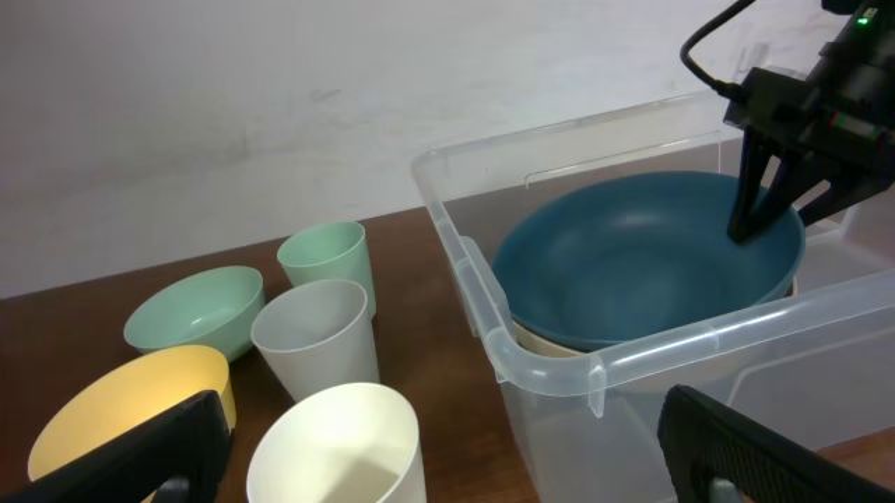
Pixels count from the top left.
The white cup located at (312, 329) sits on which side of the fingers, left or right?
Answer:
left
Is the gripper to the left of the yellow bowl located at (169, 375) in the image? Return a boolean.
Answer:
False
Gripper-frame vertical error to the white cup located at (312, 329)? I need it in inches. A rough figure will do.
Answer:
down by 5
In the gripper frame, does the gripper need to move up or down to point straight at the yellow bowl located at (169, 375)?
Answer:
down
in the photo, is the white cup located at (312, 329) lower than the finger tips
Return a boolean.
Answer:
False
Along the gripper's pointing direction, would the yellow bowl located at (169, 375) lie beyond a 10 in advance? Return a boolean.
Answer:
False
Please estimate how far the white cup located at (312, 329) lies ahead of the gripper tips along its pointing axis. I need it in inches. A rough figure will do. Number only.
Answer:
8
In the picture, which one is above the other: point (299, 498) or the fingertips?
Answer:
The fingertips
